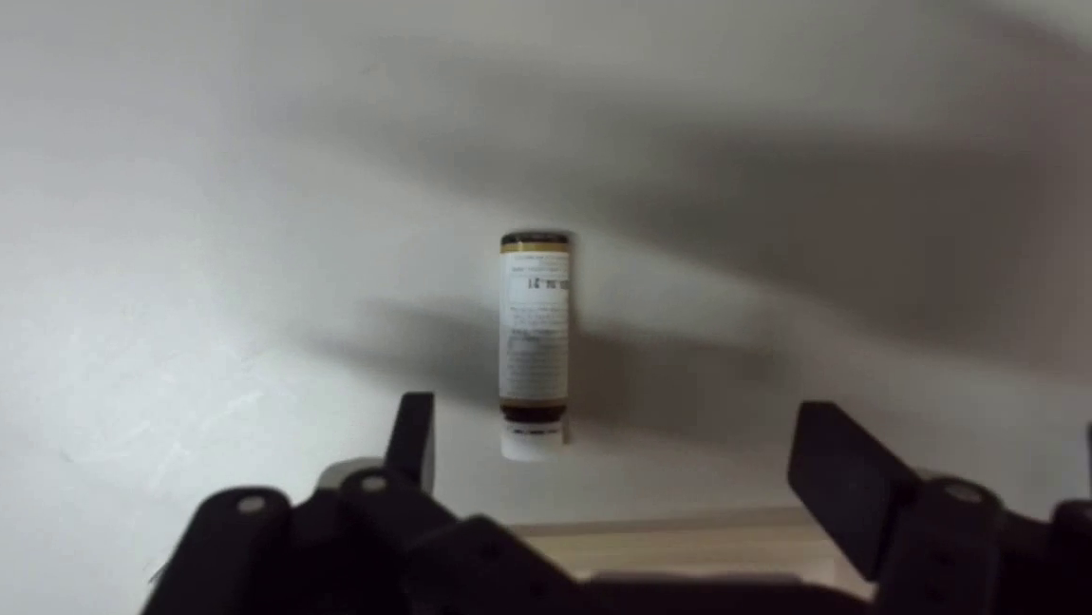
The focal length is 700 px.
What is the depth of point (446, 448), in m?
0.255
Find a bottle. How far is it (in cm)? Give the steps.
Pixel: (533, 374)
Edge pixels: (533, 460), (535, 231)
Size in pixels = sqrt((535 - 533)^2 + (460 - 231)^2) = 229 px
Actual size: about 8.3 cm
Distance from the camera = focal length * actual size / size in pixels = 700 * 8.3 / 229 = 25.4 cm
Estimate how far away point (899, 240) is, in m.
0.269
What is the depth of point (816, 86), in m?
0.260
